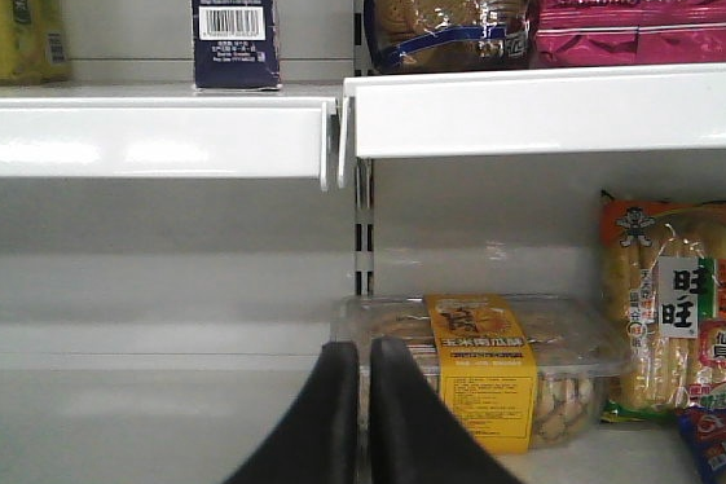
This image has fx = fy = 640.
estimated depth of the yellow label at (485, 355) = 0.497 meters
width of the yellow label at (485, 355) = 0.074 meters
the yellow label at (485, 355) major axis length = 0.148 meters
